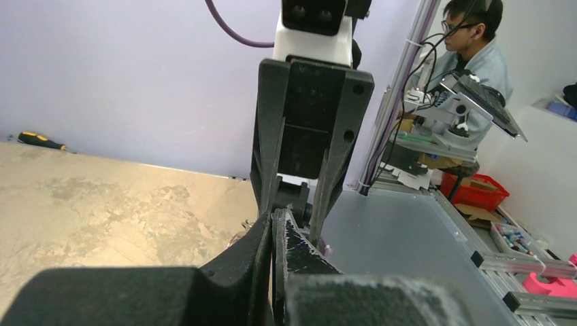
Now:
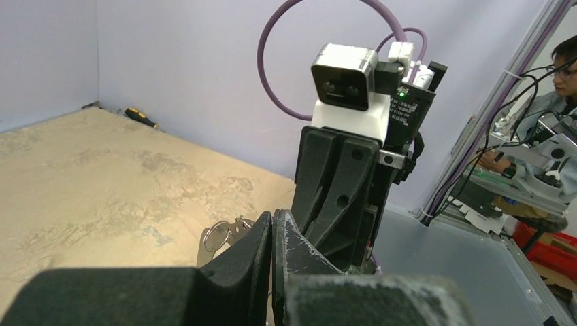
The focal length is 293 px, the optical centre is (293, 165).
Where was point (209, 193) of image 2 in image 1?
[141, 211]
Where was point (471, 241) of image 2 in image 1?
[405, 200]
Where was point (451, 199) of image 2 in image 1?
[383, 165]
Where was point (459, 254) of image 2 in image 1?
[397, 215]
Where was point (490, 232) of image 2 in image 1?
[420, 188]
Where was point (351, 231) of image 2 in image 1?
moved
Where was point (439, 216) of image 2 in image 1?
[375, 184]
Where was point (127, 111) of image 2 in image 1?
[21, 136]
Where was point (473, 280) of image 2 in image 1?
[412, 235]
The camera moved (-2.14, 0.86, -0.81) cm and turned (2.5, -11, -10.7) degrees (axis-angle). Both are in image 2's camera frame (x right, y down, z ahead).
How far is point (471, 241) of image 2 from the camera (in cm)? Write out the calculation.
Same point in image 1: (405, 200)
Lens distortion: small
With the camera's turn undone = (405, 200) rotated by (-2.5, 11, 10.7) degrees = (465, 245)
Shift in x = 465 − 471 = -6 px, too small to triangulate
Estimated depth ≈ 79.7 cm
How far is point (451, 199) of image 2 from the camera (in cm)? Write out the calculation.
Same point in image 1: (383, 165)
Lens distortion: small
With the camera's turn undone = (383, 165) rotated by (-2.5, 11, 10.7) degrees = (446, 202)
Shift in x = 446 − 451 = -5 px, too small to triangulate
Estimated depth ≈ 82.5 cm
